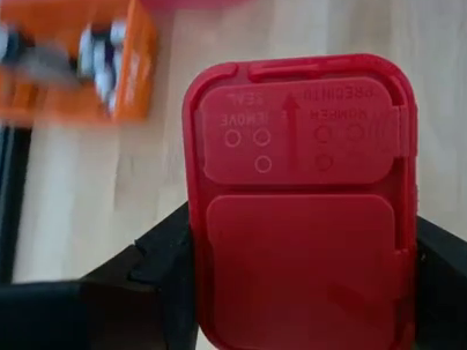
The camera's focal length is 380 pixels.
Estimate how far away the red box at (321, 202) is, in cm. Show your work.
Actual size ≈ 4.5 cm
Edge pixels: (189, 204), (415, 201)
Apparent size = √((415 - 189)² + (204 - 201)²) = 226 px
Depth = focal length · actual size / apparent size = 380 · 4.5 / 226 = 7.6 cm
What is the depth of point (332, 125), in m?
0.072
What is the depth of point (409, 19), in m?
0.274
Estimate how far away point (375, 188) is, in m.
0.072
